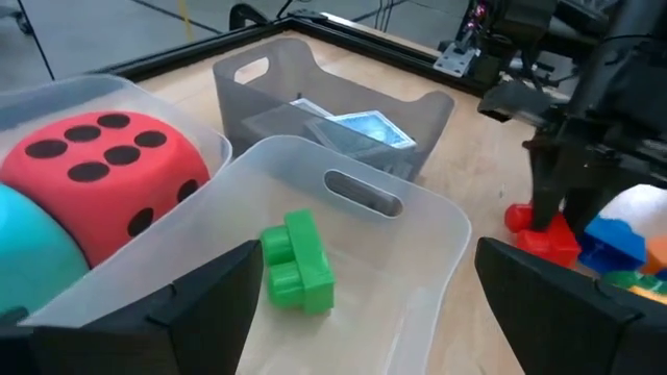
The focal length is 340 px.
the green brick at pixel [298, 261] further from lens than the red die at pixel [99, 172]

yes

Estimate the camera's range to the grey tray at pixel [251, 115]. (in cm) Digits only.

27.8

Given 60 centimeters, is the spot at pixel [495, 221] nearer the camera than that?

yes

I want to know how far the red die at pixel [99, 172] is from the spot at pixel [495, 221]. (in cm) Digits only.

31.9

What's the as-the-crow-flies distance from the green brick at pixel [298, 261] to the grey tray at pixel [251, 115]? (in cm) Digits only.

13.6

